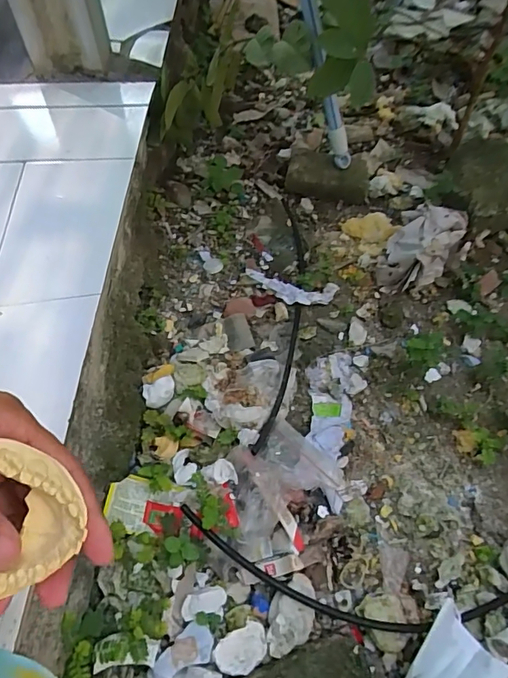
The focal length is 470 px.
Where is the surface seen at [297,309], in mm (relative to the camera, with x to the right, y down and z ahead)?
(68, -46, 724)

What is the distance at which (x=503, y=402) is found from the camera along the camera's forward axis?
2.118 feet

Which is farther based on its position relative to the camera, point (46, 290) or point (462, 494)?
point (462, 494)

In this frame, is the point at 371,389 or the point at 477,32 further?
the point at 477,32

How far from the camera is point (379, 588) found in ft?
1.649

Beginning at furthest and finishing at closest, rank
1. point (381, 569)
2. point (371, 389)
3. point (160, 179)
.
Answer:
1. point (160, 179)
2. point (371, 389)
3. point (381, 569)

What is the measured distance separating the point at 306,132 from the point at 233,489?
0.760 metres

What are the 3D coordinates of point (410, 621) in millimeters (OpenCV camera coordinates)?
(155, 279, 464)

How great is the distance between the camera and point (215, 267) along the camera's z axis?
2.445ft

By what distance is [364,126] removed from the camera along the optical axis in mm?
994

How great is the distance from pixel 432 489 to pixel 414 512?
1.69 inches

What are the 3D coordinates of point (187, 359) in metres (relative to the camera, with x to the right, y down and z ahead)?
(-0.091, 0.028, 0.646)

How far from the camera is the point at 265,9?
4.230ft

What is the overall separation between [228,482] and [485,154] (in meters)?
0.731

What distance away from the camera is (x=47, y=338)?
0.466 metres

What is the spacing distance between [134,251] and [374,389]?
38.2 cm

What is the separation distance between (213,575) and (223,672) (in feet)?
0.280

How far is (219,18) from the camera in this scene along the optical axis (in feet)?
4.052

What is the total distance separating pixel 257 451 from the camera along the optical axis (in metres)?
0.562

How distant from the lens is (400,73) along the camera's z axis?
1.174 m

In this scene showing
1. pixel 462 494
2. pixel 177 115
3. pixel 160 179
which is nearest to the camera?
pixel 462 494

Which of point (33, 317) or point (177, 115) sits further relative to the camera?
point (177, 115)

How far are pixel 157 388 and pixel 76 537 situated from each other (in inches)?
15.83
